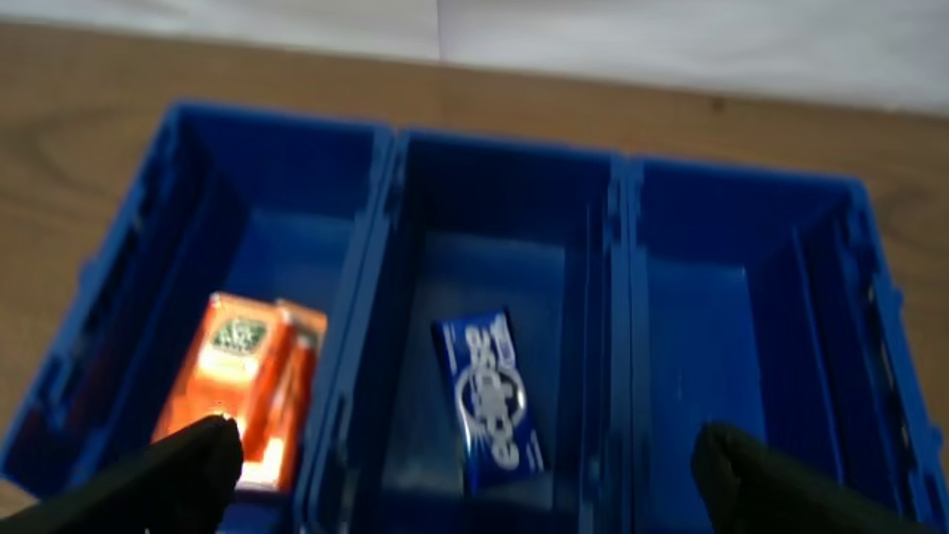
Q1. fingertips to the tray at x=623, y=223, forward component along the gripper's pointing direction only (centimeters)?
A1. Around 10.6 cm forward.

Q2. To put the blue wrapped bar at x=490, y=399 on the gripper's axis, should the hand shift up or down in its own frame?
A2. Go down.

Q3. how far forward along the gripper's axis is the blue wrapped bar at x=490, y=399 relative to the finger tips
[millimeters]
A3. Approximately 89 mm.

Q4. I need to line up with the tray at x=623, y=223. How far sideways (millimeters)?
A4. Estimate: 58 mm right.

